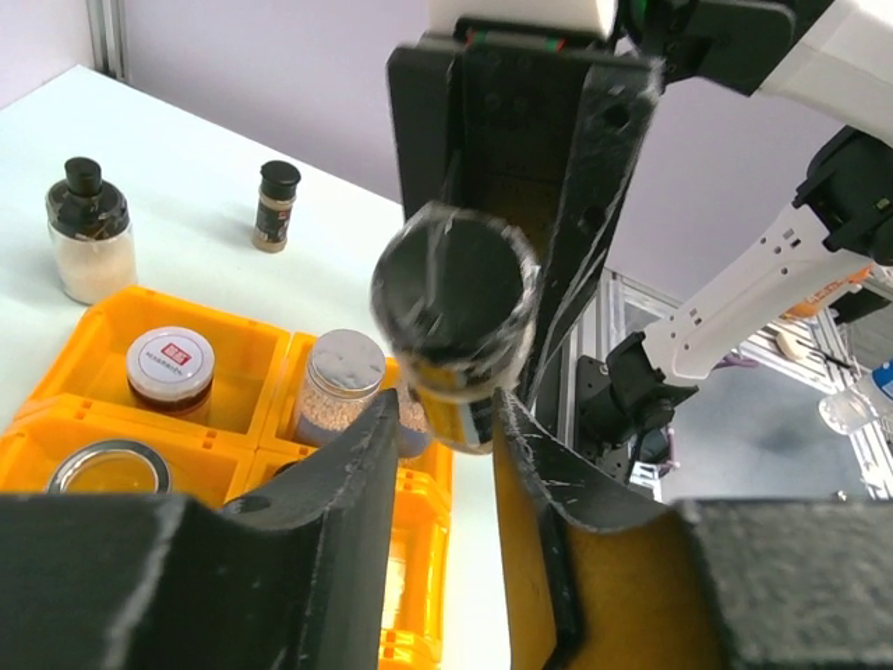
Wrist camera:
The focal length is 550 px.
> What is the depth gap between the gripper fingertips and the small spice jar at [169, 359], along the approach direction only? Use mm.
In the pointing direction, the distance still to close between the jaws and the small spice jar at [169, 359] is 173 mm.
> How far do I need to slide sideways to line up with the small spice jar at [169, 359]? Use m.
The lateral shift required before the jaws line up with the small spice jar at [169, 359] is 0.215 m to the left.
